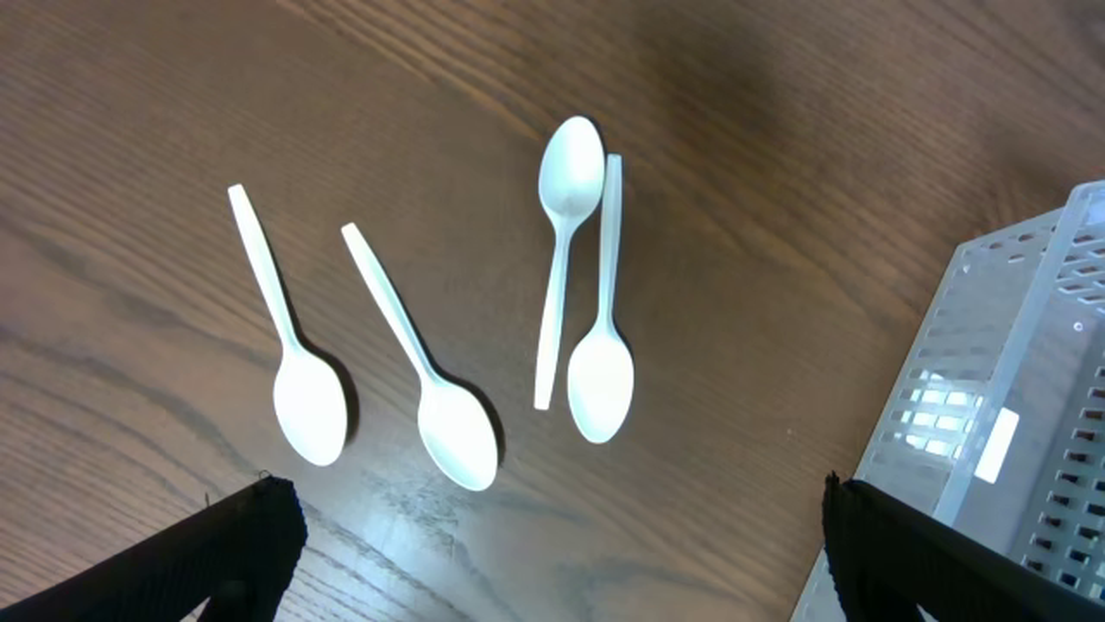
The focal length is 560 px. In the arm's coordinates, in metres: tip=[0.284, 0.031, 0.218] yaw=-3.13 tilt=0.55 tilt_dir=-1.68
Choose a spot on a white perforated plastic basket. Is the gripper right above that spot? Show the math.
White perforated plastic basket: pixel (1014, 279)
Spot straight below the gripper: (523, 407)
Gap right in the picture ≈ 0.251 m
Gap up in the picture ≈ 0.070 m
Picture right, in the arm's axes = (cos(yaw), sin(yaw)) = (cos(-3.13), sin(-3.13)) = (-1.000, -0.012)
Picture up, in the arm's axes = (-sin(yaw), cos(yaw)) = (0.012, -1.000)
Move = gap right * picture right + gap up * picture up = 0.251 * (-1.000, -0.012) + 0.070 * (0.012, -1.000) = (-0.250, -0.073) m
Target = tip + move = (0.284, 0.031) + (-0.250, -0.073) = (0.034, -0.042) m
Length of the move = sqrt((-0.250)^2 + (-0.073)^2) = 0.260 m
Lined up (within 0.02 m)? 0.260 >= 0.02, so no
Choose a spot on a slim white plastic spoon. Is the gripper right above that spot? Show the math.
Slim white plastic spoon: pixel (599, 363)
Spot straight below the gripper: (523, 407)
Gap right in the picture ≈ 0.042 m
Gap up in the picture ≈ 0.026 m
Picture right, in the arm's axes = (cos(yaw), sin(yaw)) = (cos(-3.13), sin(-3.13)) = (-1.000, -0.012)
Picture up, in the arm's axes = (-sin(yaw), cos(yaw)) = (0.012, -1.000)
Move = gap right * picture right + gap up * picture up = 0.042 * (-1.000, -0.012) + 0.026 * (0.012, -1.000) = (-0.042, -0.027) m
Target = tip + move = (0.284, 0.031) + (-0.042, -0.027) = (0.242, 0.004) m
Length of the move = sqrt((-0.042)^2 + (-0.027)^2) = 0.050 m
Lined up (within 0.02 m)? 0.050 >= 0.02, so no
